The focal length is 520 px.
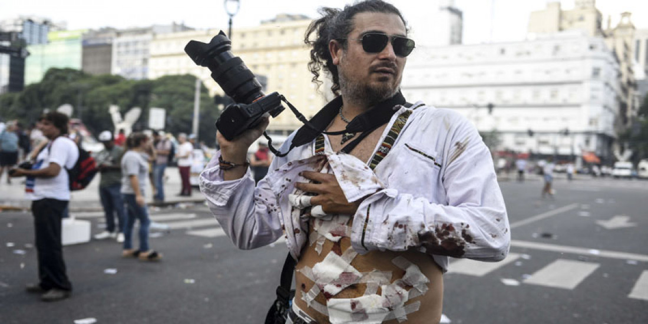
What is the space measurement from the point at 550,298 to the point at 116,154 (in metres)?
6.75

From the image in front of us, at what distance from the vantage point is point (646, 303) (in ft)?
18.5

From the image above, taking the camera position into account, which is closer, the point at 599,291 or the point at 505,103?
the point at 599,291

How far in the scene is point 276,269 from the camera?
683 cm

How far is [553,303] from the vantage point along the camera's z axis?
18.1 ft

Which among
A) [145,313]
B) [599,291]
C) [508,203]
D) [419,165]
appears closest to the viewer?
[419,165]

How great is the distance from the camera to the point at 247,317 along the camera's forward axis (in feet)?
15.7

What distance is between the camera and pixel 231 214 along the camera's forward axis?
1913 mm

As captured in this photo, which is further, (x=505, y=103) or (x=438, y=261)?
(x=505, y=103)

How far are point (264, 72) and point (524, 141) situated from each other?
38.9 metres

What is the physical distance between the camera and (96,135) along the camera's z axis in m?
66.7

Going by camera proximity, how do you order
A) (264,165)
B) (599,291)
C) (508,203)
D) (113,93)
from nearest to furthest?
(599,291), (264,165), (508,203), (113,93)

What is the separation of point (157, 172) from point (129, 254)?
22.2 feet

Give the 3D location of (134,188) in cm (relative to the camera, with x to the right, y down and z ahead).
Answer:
(-258, 36, 713)

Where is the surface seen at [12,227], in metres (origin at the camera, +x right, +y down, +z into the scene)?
(-5.39, 1.12, 9.06)

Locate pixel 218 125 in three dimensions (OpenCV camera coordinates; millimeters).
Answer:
(-358, -125, 1783)

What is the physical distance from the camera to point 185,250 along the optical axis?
7.93 m

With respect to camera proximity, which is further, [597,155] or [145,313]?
[597,155]

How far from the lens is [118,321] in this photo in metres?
4.54

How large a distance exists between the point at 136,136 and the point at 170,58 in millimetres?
42262

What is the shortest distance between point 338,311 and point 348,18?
3.36ft

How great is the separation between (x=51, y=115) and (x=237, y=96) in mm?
4464

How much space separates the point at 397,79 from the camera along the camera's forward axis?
1.86 meters
